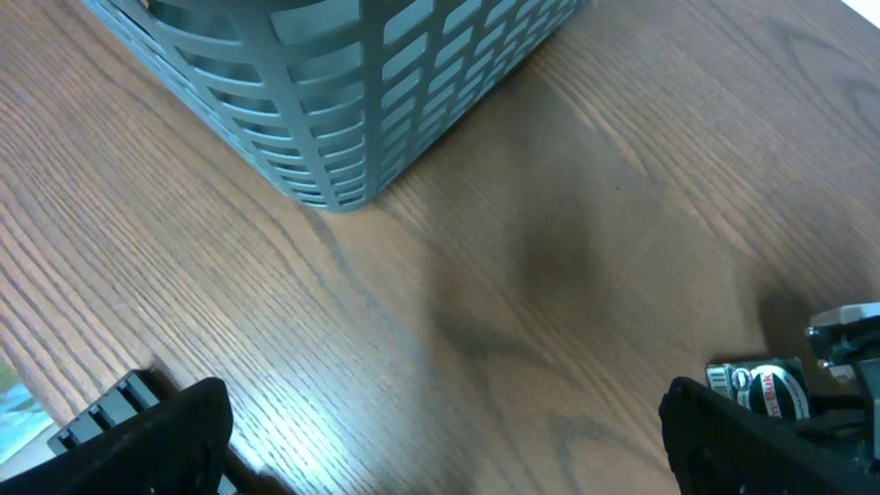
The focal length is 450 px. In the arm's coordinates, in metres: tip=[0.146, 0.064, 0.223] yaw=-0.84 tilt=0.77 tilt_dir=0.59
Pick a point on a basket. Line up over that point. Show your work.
Basket: at (327, 83)
Where the gripper would land: (397, 394)
Offset right in the picture ~ -0.038 m
Offset up in the picture ~ 0.106 m
Picture right, in the arm's axes = (cos(yaw), sin(yaw)) = (cos(-0.84), sin(-0.84)) = (0.667, -0.745)
Picture up, in the arm's axes = (-sin(yaw), cos(yaw)) = (0.745, 0.667)
Move = offset right * picture right + offset up * picture up = -0.038 * (0.667, -0.745) + 0.106 * (0.745, 0.667) = (0.054, 0.099) m
Target = tip + move = (0.146, 0.064) + (0.054, 0.099) = (0.200, 0.163) m
Distance to move = sqrt(0.054**2 + 0.099**2) = 0.113 m
Lined up before moving (within 0.02 m)? 0.113 >= 0.02, so no
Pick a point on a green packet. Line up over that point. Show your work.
Green packet: at (765, 384)
Where the gripper would land: (397, 394)
Offset right in the picture ~ 0.269 m
Offset up in the picture ~ 0.009 m
Picture right, in the arm's axes = (cos(yaw), sin(yaw)) = (cos(-0.84), sin(-0.84)) = (0.667, -0.745)
Picture up, in the arm's axes = (-sin(yaw), cos(yaw)) = (0.745, 0.667)
Move = offset right * picture right + offset up * picture up = 0.269 * (0.667, -0.745) + 0.009 * (0.745, 0.667) = (0.186, -0.194) m
Target = tip + move = (0.146, 0.064) + (0.186, -0.194) = (0.332, -0.130) m
Distance to move = sqrt(0.186**2 + (-0.194)**2) = 0.269 m
Lined up before moving (within 0.02 m)? 0.269 >= 0.02, so no
